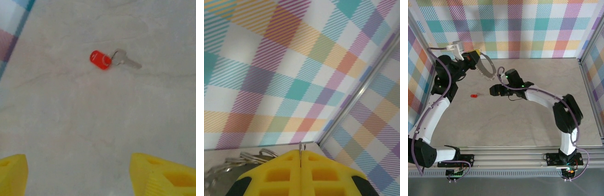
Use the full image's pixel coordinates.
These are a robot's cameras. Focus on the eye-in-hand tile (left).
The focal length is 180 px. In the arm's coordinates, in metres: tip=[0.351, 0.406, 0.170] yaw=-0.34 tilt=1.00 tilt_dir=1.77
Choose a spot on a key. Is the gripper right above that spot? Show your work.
Key: at (122, 57)
Spot straight below the gripper: (163, 160)
Gap right in the image: about -0.032 m
Gap up in the image: about 0.146 m
Image right, in the arm's axes = (cos(yaw), sin(yaw)) = (cos(-0.34), sin(-0.34)) = (0.943, -0.333)
Image up, in the arm's axes = (-sin(yaw), cos(yaw)) = (0.333, 0.943)
Move = gap right * image right + gap up * image up = -0.032 * (0.943, -0.333) + 0.146 * (0.333, 0.943) = (0.018, 0.148) m
New position = tip + move = (0.351, 0.406) + (0.018, 0.148) = (0.369, 0.554) m
Length of the move = sqrt(0.018^2 + 0.148^2) = 0.149 m
Lined up (within 0.02 m)? 0.149 >= 0.02, so no
